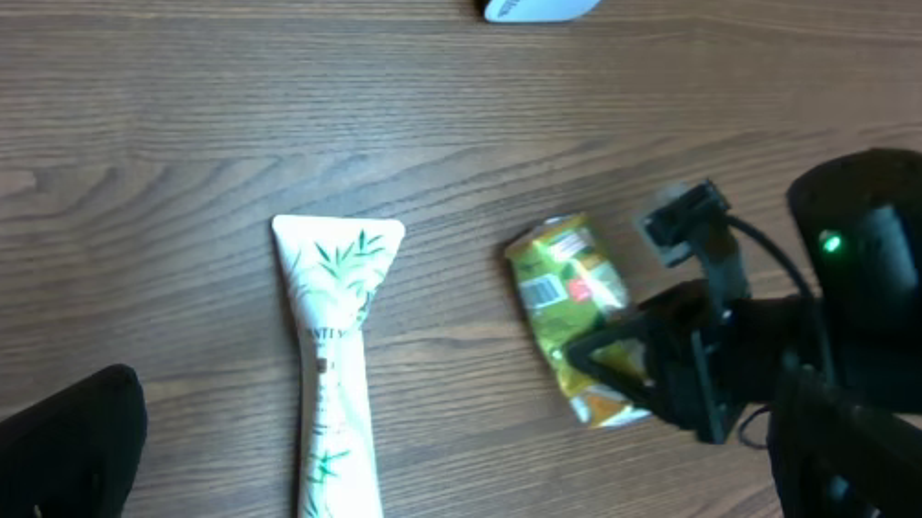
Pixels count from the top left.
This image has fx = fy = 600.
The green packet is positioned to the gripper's right.
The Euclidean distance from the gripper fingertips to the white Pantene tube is 28 cm.
